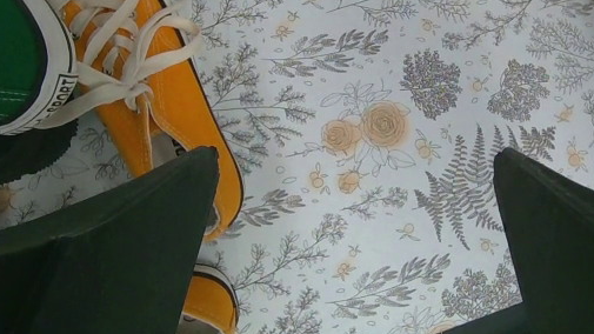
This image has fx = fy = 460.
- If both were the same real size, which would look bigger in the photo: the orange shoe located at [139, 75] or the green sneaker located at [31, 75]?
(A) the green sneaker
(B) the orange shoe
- A
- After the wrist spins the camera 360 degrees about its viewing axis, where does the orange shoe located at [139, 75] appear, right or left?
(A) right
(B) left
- B
